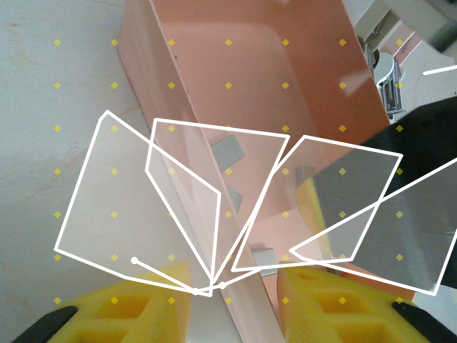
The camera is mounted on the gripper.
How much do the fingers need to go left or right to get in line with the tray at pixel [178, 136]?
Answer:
left 0.8 inches
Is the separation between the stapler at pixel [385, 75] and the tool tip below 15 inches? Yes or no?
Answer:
yes
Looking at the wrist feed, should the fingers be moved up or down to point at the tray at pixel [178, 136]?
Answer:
up
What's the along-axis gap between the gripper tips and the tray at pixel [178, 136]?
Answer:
~0.9 inches
